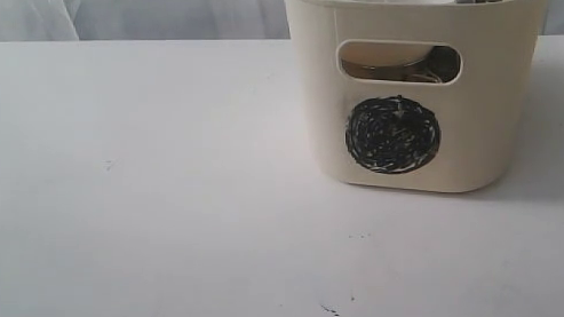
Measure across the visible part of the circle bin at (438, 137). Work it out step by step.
True size: about 15.1 cm
Opposite edges: (302, 83), (526, 83)
Size in pixels = 526 - 302 = 224 px
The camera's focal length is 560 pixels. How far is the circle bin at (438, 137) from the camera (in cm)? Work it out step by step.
Depth = focal length * true size / size in pixels = 560 * 15.1 / 224 = 37.8 cm
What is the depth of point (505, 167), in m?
0.43
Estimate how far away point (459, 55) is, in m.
0.35
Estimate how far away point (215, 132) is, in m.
0.52
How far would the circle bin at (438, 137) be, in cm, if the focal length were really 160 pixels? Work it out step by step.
Depth = focal length * true size / size in pixels = 160 * 15.1 / 224 = 10.8 cm
